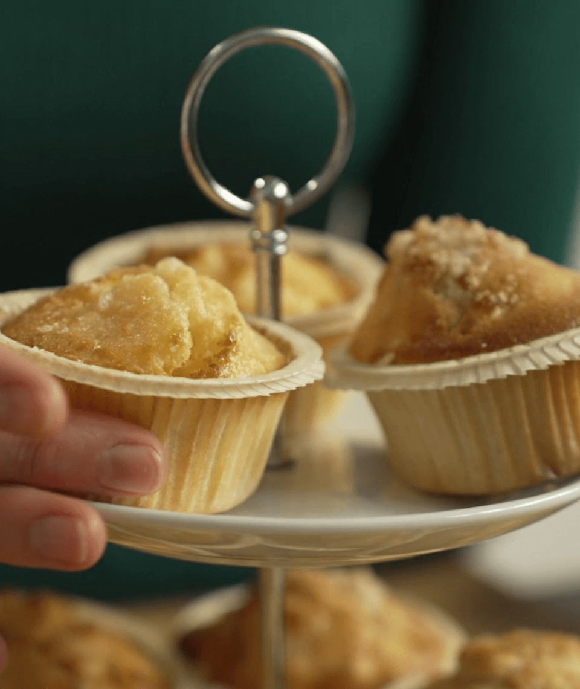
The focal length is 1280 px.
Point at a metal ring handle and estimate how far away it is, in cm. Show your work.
Pixel: (342, 116)
Edges: (206, 195), (325, 46)
Apparent span = sqrt((325 - 206)^2 + (195 - 46)^2) = 191 px
Physical span ≈ 4.2 cm
Depth = focal length * physical span / apparent span = 1280 * 4.2 / 191 = 28.1 cm
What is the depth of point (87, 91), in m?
0.402
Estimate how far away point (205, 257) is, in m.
0.363
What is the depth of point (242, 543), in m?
0.247
